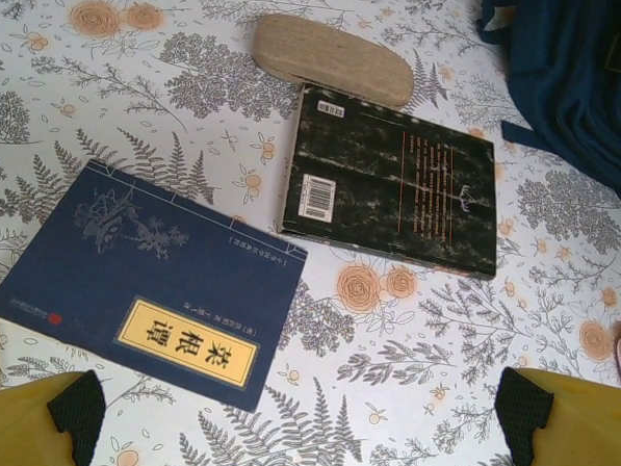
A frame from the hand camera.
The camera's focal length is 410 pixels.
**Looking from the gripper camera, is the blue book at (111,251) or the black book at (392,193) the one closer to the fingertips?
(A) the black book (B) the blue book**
B

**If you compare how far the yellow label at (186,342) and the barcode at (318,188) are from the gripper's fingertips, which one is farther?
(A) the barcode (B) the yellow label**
A

